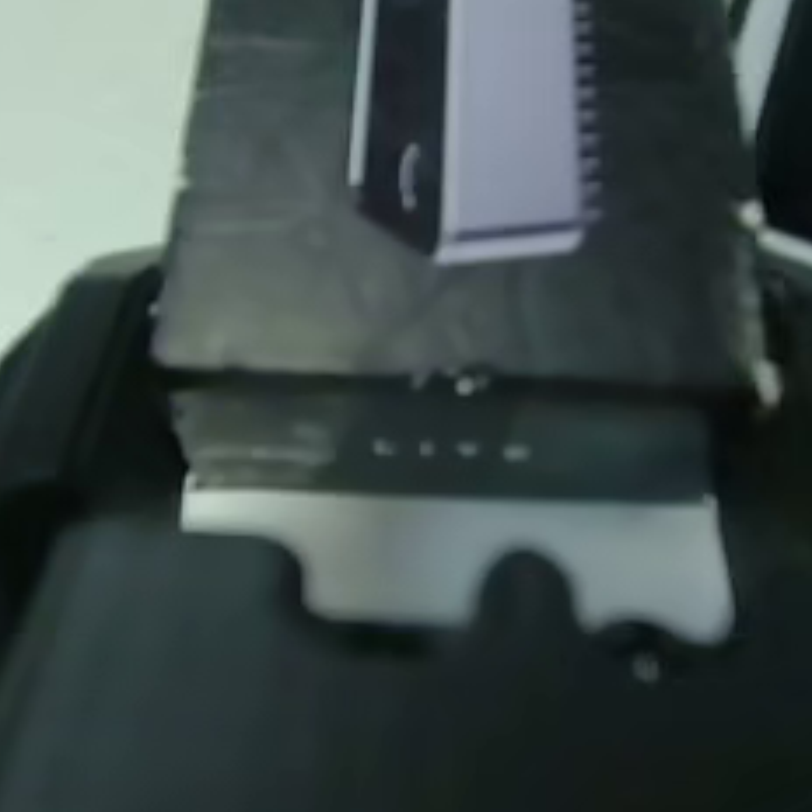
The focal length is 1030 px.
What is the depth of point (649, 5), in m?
0.108
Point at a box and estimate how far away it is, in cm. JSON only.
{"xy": [460, 267], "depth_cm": 9.3}
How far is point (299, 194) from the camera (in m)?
0.096
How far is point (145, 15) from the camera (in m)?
0.187
